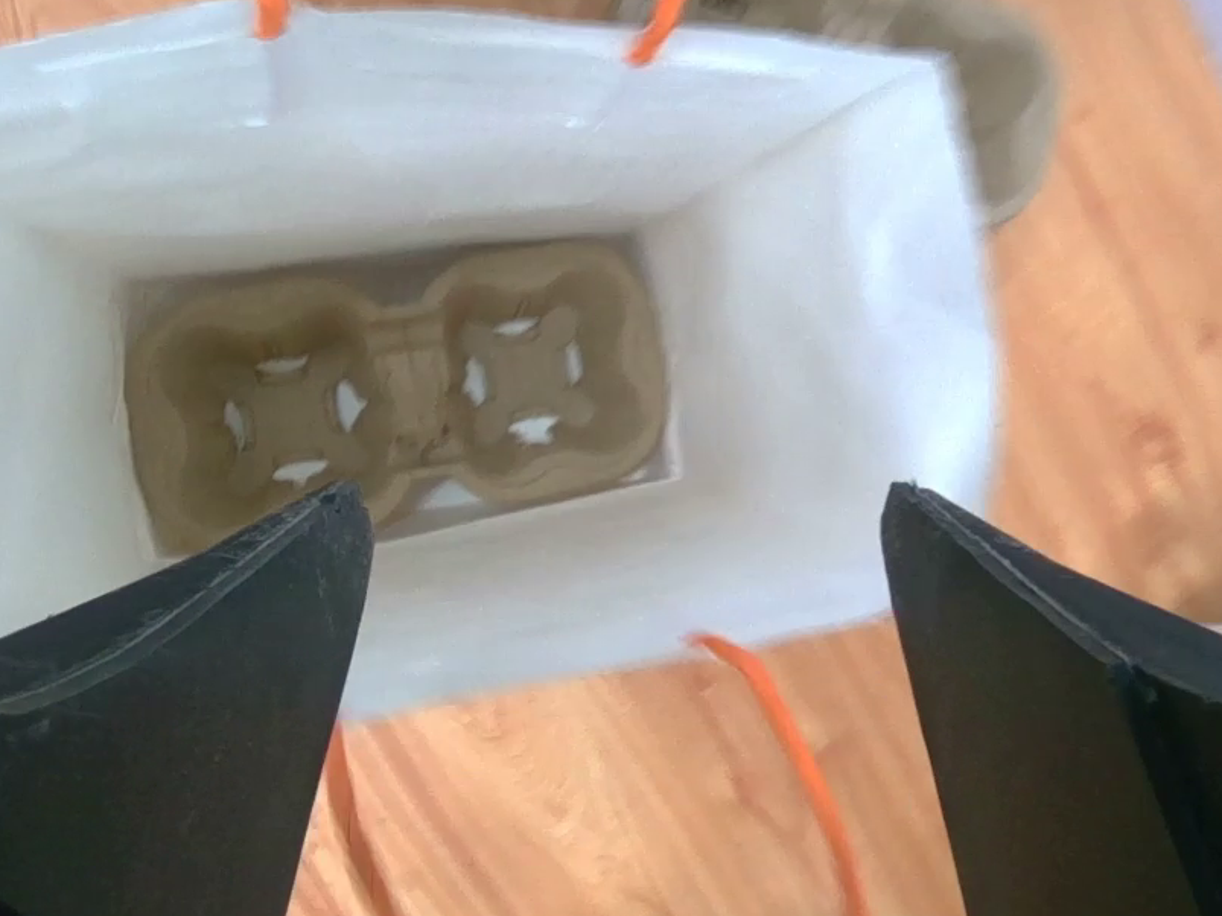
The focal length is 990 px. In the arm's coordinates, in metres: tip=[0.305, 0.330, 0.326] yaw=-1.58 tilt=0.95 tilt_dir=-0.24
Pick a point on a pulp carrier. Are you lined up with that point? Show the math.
Pulp carrier: pixel (402, 403)
Spot straight below the gripper: (433, 451)
Offset right in the picture ~ -0.013 m
Offset up in the picture ~ 0.020 m
Picture right, in the arm's axes = (cos(yaw), sin(yaw)) = (cos(-1.58), sin(-1.58)) = (-0.009, -1.000)
Picture up, in the arm's axes = (-sin(yaw), cos(yaw)) = (1.000, -0.009)
Move = offset right * picture right + offset up * picture up = -0.013 * (-0.009, -1.000) + 0.020 * (1.000, -0.009) = (0.020, 0.013) m
New position = tip + move = (0.305, 0.330) + (0.020, 0.013) = (0.325, 0.343) m
Length of the move = sqrt(0.020**2 + 0.013**2) = 0.024 m
Lined up (within 0.02 m)? 0.024 >= 0.02, so no
